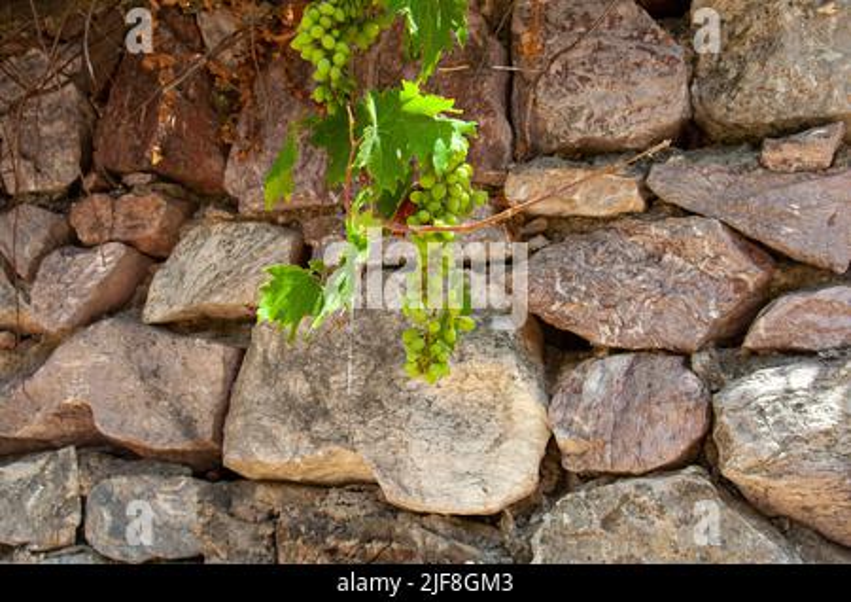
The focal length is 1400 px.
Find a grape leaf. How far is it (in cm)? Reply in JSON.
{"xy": [409, 135], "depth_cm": 136.8}
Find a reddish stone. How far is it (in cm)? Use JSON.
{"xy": [163, 114], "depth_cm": 169.2}
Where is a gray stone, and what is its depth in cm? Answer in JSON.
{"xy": [392, 417], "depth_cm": 156.6}
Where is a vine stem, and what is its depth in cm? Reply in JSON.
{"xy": [532, 201], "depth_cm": 138.9}
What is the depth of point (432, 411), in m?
1.552
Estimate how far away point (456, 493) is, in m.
1.527
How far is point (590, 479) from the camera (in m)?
1.516
